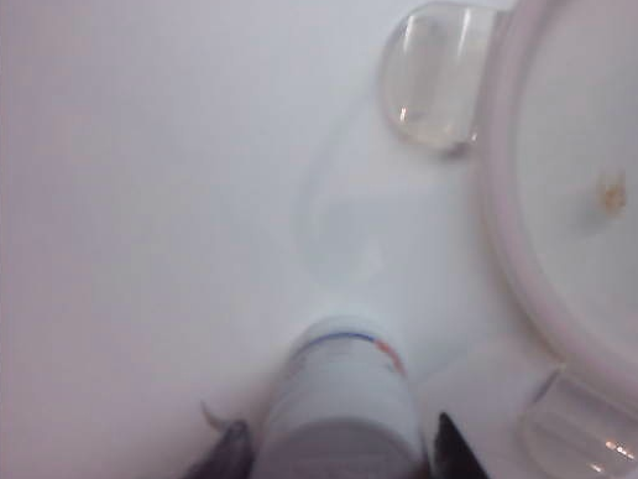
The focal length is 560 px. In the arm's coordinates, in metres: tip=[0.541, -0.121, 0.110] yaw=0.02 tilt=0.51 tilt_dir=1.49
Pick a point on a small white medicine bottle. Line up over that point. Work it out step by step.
Small white medicine bottle: pixel (346, 414)
Going straight down, the gripper lands at: (343, 440)
Offset right in the image ≈ 0.000 m
Offset up in the image ≈ 0.004 m
Image right, in the arm's axes = (cos(yaw), sin(yaw)) = (cos(0.02), sin(0.02)) = (1.000, 0.020)
Image up, in the arm's axes = (-sin(yaw), cos(yaw)) = (-0.020, 1.000)
Move = offset right × image right + offset up × image up = 0.000 × (1.000, 0.020) + 0.004 × (-0.020, 1.000) = (0.000, 0.004) m
Target = tip + move = (0.541, -0.121) + (0.000, 0.004) = (0.541, -0.117) m
Distance to move = √(0.000² + 0.004²) = 0.004 m
Lined up before the move (within 0.02 m)? 0.004 < 0.02, so yes
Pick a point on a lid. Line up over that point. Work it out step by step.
Lid: pixel (637, 165)
Going straight down, the gripper lands at: (343, 440)
Offset right in the image ≈ 0.077 m
Offset up in the image ≈ 0.054 m
Image right, in the arm's axes = (cos(yaw), sin(yaw)) = (cos(0.02), sin(0.02)) = (1.000, 0.020)
Image up, in the arm's axes = (-sin(yaw), cos(yaw)) = (-0.020, 1.000)
Move = offset right × image right + offset up × image up = 0.077 × (1.000, 0.020) + 0.054 × (-0.020, 1.000) = (0.076, 0.056) m
Target = tip + move = (0.541, -0.121) + (0.076, 0.056) = (0.617, -0.065) m
Distance to move = √(0.076² + 0.056²) = 0.094 m
Lined up before the move (within 0.02 m)? 0.094 ≥ 0.02, so no
